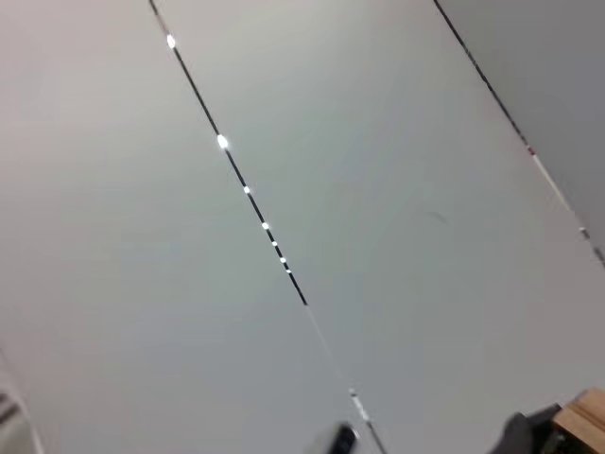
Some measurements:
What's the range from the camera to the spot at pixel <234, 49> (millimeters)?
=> 879 millimetres
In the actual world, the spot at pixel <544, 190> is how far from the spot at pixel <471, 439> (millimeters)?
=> 367 millimetres
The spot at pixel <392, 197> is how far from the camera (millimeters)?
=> 847 millimetres
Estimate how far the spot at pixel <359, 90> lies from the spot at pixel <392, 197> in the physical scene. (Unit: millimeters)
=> 173 millimetres
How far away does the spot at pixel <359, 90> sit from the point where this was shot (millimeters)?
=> 874 millimetres
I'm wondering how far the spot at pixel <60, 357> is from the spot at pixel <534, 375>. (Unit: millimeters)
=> 653 millimetres
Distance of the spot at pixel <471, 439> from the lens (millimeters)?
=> 776 millimetres
